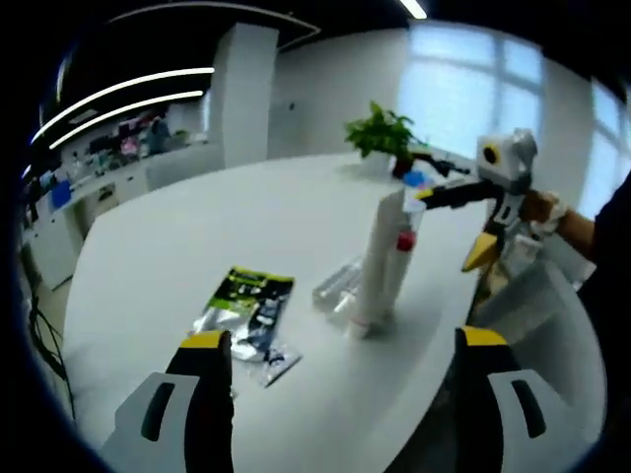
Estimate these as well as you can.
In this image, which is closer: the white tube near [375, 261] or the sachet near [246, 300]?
the white tube

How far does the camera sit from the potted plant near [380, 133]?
approximately 0.909 m

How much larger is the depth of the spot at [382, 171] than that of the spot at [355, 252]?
approximately 0.598 m

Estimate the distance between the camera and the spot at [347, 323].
approximately 0.270 m

